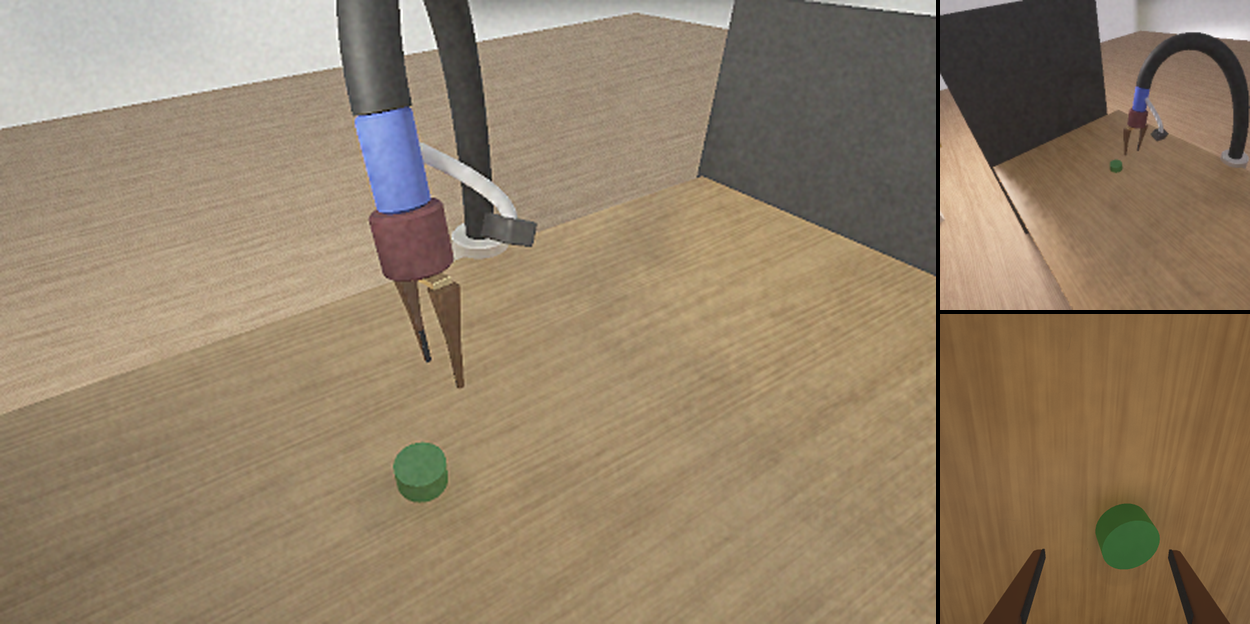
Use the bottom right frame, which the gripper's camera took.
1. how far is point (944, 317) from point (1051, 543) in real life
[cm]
Around 17.1 cm
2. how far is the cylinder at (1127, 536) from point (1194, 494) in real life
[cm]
Around 7.9 cm
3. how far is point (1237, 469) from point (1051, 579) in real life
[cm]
Around 19.8 cm
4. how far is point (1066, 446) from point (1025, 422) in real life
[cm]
Around 3.3 cm
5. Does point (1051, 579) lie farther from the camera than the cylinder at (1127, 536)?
Yes
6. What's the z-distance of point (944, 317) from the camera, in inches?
Around 5.7 in
